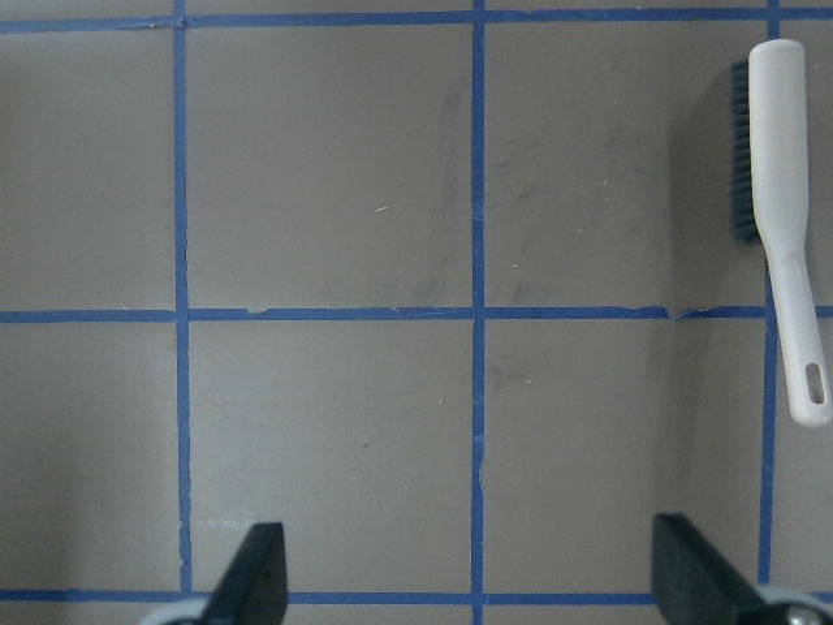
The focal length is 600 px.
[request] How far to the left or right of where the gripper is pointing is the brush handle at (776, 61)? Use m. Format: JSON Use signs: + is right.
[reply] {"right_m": 0.241}
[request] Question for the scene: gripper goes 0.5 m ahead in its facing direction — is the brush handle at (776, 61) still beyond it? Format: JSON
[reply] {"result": false}
